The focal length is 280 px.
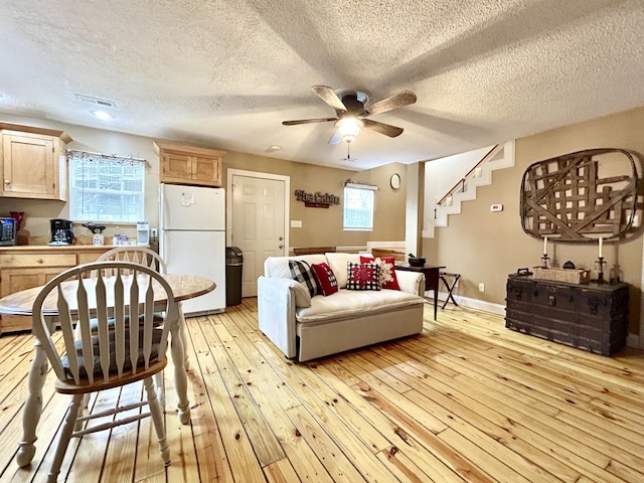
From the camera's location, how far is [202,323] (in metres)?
3.47

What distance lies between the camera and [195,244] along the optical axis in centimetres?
370

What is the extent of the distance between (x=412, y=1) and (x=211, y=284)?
6.73 ft

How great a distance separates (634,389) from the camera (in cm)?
207

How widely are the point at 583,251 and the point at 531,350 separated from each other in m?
1.37

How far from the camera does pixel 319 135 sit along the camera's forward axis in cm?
367

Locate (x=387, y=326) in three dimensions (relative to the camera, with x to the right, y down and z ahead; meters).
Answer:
(0.66, 0.85, 2.83)

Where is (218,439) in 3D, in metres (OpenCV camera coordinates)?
(-0.57, 1.09, 1.56)

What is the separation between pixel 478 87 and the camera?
7.97ft

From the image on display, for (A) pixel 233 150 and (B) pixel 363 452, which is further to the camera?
(A) pixel 233 150

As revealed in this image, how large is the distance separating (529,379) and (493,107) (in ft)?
8.11

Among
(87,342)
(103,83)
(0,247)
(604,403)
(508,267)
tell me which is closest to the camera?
(87,342)

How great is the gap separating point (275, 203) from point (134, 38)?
315 centimetres

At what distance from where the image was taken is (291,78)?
7.66 ft

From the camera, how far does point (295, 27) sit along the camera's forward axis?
69.9 inches

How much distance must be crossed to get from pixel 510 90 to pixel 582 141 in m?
1.45

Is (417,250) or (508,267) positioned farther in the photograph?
(417,250)

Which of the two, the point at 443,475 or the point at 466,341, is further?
the point at 466,341

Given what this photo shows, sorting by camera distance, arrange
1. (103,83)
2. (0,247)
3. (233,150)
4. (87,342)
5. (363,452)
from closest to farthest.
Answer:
(87,342)
(363,452)
(103,83)
(0,247)
(233,150)

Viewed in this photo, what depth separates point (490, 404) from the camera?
190 centimetres

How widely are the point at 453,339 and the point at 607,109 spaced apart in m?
2.78

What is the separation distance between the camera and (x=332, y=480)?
1.30m

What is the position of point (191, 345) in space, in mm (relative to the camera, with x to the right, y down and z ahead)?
(-1295, 1035, 2809)
